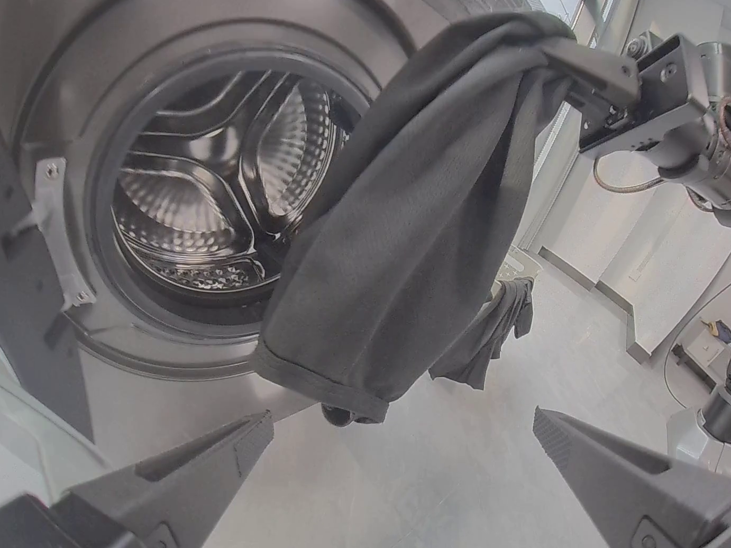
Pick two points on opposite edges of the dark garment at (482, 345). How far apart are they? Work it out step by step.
Real span ~ 34.9 cm
Edges: (454, 380), (532, 286)
Apparent span = sqrt((532 - 454)**2 + (380 - 286)**2) = 122 px
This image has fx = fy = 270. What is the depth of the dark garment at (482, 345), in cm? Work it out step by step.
Distance from the camera = focal length * real span / apparent span = 270 * 34.9 / 122 = 77.2 cm
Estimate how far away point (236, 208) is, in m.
0.488
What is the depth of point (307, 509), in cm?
39.3
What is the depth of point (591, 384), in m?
1.016
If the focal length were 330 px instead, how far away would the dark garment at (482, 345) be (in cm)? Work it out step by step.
Distance from the camera = focal length * real span / apparent span = 330 * 34.9 / 122 = 94.4 cm
